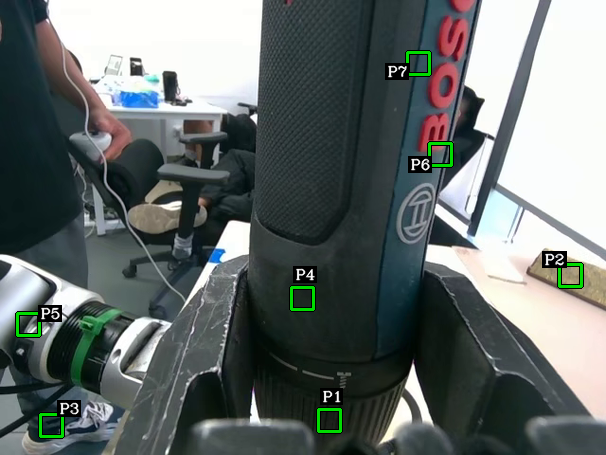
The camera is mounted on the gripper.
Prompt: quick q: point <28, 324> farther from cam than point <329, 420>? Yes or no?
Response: yes

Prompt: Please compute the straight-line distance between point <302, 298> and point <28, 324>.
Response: 26.0 centimeters

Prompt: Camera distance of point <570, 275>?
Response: 56.0 centimeters

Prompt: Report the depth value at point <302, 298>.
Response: 6.7 centimeters

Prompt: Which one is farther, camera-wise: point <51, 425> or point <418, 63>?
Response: point <51, 425>

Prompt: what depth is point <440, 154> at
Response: 6.3 centimeters

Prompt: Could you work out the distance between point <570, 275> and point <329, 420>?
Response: 62.6 centimeters

